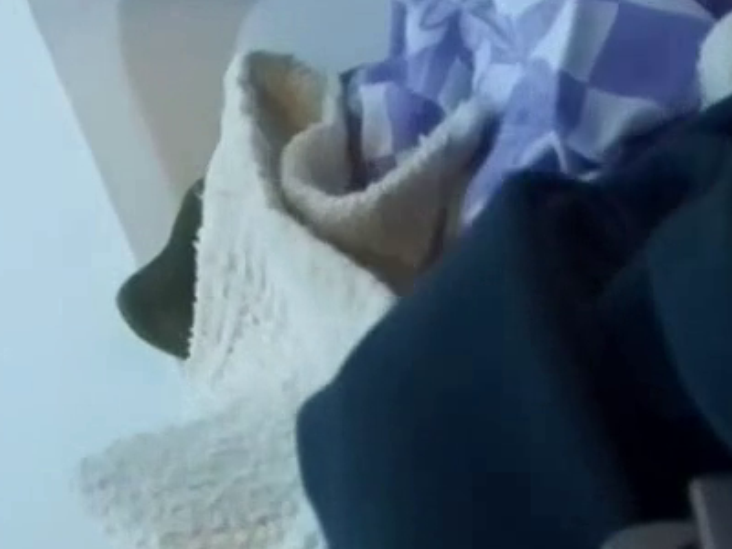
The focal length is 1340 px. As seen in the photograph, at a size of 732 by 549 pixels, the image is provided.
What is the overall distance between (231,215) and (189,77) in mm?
67

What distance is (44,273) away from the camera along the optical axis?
537mm

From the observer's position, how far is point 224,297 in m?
0.279

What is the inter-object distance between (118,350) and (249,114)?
280 millimetres

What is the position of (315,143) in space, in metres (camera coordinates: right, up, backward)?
(-0.009, 0.025, -0.266)

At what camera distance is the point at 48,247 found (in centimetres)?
53.2

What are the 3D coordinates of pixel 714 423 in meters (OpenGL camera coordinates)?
(0.037, -0.016, -0.139)

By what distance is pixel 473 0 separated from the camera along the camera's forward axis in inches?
9.48

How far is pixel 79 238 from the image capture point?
1.720 ft

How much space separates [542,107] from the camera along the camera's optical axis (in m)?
0.217

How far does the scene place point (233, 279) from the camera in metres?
0.275

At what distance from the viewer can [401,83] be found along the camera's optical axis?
258 millimetres

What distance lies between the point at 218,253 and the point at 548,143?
0.284 ft

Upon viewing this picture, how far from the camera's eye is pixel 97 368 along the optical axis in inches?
21.34

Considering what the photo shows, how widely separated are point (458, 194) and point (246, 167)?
46 mm

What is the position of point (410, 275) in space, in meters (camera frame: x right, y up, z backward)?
(0.009, 0.000, -0.251)
